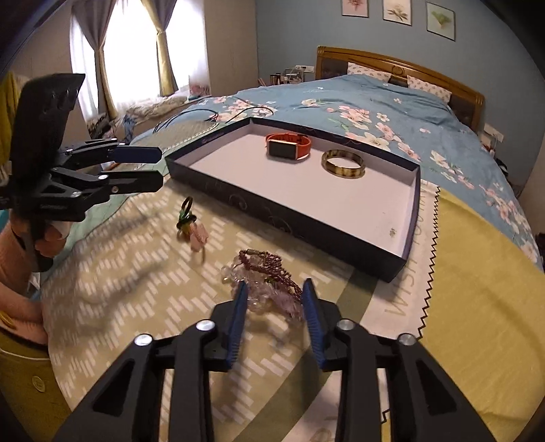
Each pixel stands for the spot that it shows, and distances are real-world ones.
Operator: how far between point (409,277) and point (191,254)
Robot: 0.194 m
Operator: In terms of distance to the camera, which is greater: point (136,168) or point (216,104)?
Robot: point (216,104)
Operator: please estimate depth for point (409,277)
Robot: 0.152 m
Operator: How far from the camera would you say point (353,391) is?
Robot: 0.044 m
